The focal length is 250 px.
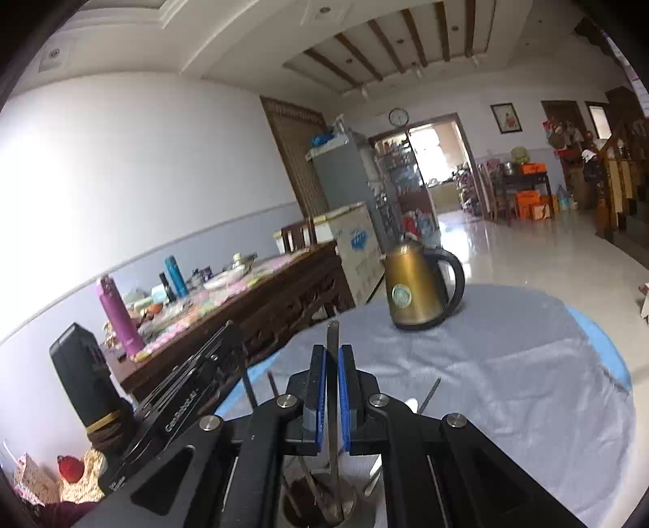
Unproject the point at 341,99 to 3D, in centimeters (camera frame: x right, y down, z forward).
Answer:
(21.2, -311.9, 331.7)

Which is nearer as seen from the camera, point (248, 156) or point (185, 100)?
point (185, 100)

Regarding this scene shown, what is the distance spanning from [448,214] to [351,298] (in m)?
4.26

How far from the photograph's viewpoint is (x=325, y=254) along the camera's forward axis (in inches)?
41.26

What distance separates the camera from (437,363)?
1.485 ft

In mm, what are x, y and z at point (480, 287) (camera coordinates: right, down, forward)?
(459, 3, 654)

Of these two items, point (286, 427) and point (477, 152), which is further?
point (477, 152)

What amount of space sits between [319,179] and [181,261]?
2.18m

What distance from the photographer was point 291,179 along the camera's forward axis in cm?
260.0

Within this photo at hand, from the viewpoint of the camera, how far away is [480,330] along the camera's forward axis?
1.589ft

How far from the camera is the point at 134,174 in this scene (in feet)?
3.71

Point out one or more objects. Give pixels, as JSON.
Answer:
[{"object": "metal cup", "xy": [324, 507]}]

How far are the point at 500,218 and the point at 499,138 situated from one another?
146.1 centimetres

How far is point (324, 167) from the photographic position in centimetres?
292.9

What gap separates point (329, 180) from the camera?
2978mm

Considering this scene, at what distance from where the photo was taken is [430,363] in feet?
1.51

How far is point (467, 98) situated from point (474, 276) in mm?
3469
